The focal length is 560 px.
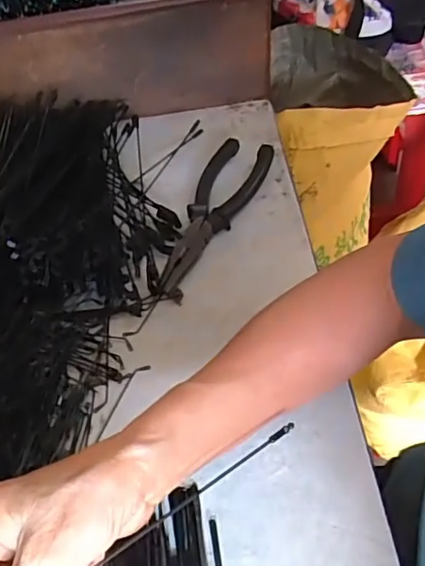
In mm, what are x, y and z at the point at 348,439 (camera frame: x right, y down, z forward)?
(89, 102, 373)

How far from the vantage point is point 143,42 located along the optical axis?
0.533 metres

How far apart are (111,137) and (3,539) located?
0.380m

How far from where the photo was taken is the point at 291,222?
0.485m

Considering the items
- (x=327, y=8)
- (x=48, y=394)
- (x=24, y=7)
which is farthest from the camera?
(x=327, y=8)

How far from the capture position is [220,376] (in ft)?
1.032

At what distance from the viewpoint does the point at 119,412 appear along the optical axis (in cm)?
40.0

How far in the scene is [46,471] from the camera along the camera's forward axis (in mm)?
277

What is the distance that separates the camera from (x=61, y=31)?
1.700 feet

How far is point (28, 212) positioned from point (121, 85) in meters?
0.187

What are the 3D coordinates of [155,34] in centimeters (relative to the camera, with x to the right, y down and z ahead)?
(-5.5, -24.0, 52.8)

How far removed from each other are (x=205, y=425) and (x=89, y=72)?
0.397 m

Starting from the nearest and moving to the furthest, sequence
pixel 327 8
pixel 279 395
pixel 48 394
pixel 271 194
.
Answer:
pixel 279 395 → pixel 48 394 → pixel 271 194 → pixel 327 8

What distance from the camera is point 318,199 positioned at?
2.134ft

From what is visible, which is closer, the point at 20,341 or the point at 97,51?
the point at 20,341

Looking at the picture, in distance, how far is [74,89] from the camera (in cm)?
56.4

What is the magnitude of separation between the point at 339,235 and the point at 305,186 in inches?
4.86

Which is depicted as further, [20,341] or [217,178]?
[217,178]

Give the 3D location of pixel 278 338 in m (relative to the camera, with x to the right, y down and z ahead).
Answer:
(0.039, 0.033, 0.333)

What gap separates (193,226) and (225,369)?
19.2cm

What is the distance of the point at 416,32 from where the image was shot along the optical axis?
97.8cm

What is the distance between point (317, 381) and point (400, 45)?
0.864m

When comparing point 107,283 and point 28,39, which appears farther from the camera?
point 28,39
